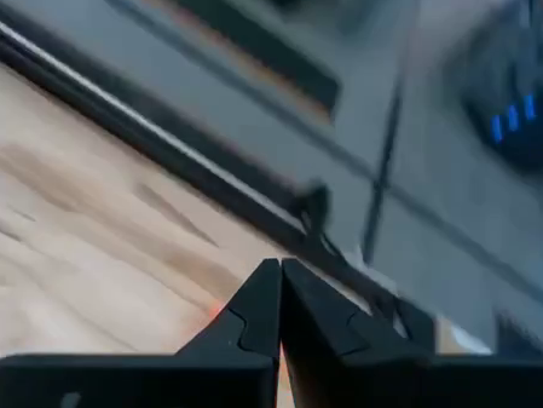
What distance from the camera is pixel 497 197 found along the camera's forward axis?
276.2 cm

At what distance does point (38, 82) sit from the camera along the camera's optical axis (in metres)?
0.379

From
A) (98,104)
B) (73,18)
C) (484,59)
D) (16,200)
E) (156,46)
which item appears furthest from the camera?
(484,59)

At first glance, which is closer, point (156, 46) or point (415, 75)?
point (156, 46)

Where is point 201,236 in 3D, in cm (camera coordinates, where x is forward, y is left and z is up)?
(39.2, 7.1, -3.3)

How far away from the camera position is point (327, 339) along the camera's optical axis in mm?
64

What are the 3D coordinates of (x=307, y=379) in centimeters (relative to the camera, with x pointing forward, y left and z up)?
(7.5, -0.7, -3.3)

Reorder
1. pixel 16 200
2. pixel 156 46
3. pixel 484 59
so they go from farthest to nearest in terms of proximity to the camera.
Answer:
1. pixel 484 59
2. pixel 156 46
3. pixel 16 200

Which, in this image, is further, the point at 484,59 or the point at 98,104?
the point at 484,59

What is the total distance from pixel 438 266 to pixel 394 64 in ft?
5.586

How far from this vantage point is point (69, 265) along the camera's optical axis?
1.023 ft

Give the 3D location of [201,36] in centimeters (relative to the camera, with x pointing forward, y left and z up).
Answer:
(200.9, 36.7, 86.5)

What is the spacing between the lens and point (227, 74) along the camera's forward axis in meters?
1.959

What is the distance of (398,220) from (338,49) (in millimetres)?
1321

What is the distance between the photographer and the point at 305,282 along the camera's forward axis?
0.088m

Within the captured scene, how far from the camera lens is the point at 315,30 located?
105.04 inches

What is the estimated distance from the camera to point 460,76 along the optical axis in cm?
314.8

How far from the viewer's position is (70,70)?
0.395m

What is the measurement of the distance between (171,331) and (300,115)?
6.136ft

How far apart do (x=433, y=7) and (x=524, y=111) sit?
1428mm

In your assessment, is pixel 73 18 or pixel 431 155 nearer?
pixel 73 18

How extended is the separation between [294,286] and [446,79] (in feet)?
12.085

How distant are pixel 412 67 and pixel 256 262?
3213mm
